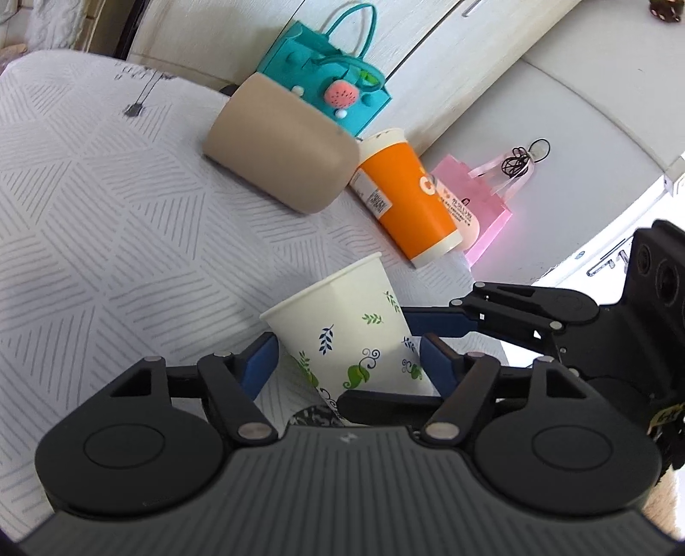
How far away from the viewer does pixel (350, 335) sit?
5.3 inches.
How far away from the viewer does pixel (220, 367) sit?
3.7 inches.
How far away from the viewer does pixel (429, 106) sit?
38.3 inches.
